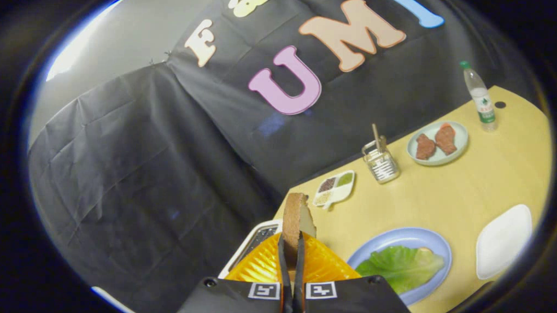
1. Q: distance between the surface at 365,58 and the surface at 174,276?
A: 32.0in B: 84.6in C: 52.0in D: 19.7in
C
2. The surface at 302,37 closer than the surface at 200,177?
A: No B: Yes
B
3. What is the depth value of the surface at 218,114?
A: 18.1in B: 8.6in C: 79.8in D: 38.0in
D
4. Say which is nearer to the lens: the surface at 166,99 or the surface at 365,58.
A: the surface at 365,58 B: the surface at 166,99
A
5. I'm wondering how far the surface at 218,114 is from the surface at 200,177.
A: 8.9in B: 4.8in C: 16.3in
C
